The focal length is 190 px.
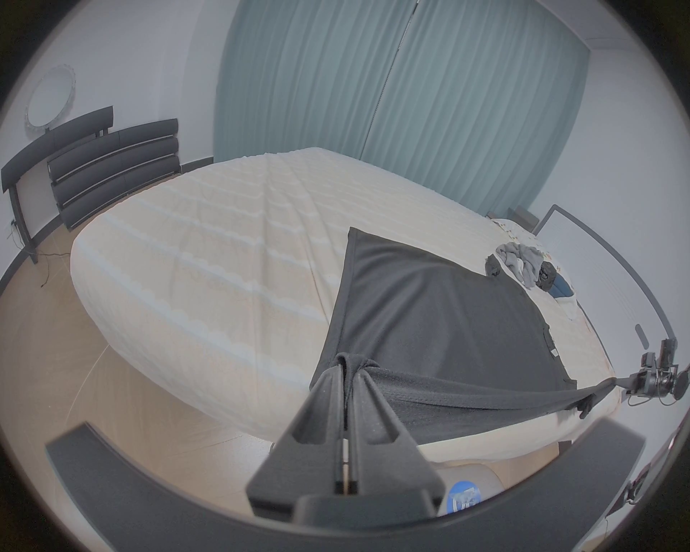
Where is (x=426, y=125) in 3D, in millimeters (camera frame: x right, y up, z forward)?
(667, 1211, 1180)

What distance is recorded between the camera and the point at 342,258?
1.024 ft

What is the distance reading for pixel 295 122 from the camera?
4.452 ft

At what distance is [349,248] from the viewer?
0.33 m

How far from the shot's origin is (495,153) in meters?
1.15

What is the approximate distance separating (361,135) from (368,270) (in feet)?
5.15

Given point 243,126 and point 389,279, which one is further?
point 243,126

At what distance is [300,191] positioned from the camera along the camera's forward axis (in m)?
0.46

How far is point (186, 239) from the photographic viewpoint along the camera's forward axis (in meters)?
0.23

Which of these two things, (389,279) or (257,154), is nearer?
(389,279)

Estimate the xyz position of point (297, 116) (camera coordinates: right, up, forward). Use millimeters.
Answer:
(-415, 1416, 1322)

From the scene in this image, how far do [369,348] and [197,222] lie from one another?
339mm

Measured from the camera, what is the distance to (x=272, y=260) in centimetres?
26.0

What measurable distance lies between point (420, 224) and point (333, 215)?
11.70 inches

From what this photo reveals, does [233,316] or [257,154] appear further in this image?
[257,154]

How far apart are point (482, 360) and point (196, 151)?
2.60 m

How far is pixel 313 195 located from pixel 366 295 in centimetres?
34.0

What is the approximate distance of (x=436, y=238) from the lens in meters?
0.51

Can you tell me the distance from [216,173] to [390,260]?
0.54 meters

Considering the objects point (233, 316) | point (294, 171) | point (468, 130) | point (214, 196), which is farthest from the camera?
point (468, 130)

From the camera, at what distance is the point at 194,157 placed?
4.794ft

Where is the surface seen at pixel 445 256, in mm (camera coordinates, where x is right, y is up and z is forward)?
(263, 51, 445)

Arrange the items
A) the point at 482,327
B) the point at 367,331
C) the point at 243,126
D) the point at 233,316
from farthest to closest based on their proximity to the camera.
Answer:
the point at 243,126 > the point at 482,327 > the point at 367,331 > the point at 233,316
